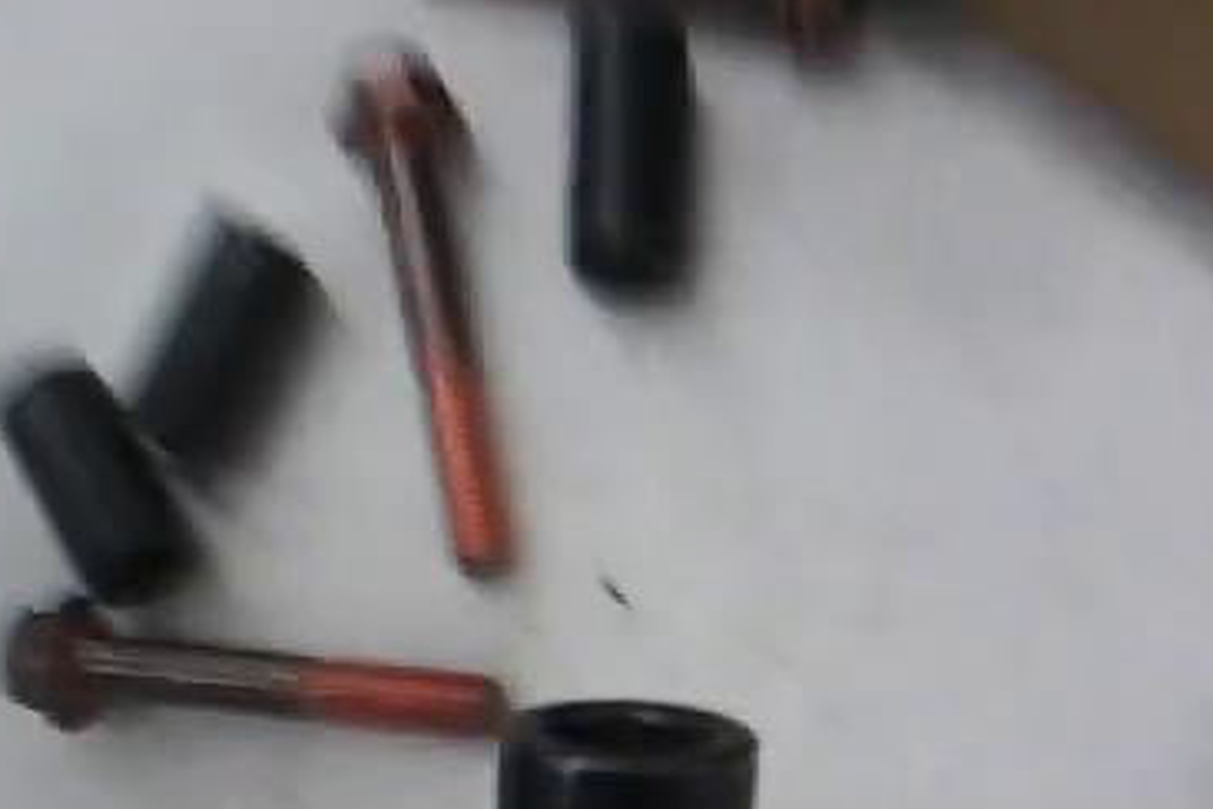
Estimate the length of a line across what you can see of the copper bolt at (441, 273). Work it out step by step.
Actual size ≈ 8.0 cm
Opposite edges: (382, 58), (513, 535)
Size in the image = √((513 − 382)² + (535 − 58)²) = 495 px
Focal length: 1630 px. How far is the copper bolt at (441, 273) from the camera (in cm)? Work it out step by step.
Depth = focal length × actual size / size in the image = 1630 × 8.0 / 495 = 26.3 cm
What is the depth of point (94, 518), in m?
0.25
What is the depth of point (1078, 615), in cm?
23.3
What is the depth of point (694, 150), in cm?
26.4
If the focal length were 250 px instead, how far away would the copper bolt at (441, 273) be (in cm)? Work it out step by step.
Depth = focal length × actual size / size in the image = 250 × 8.0 / 495 = 4.0 cm
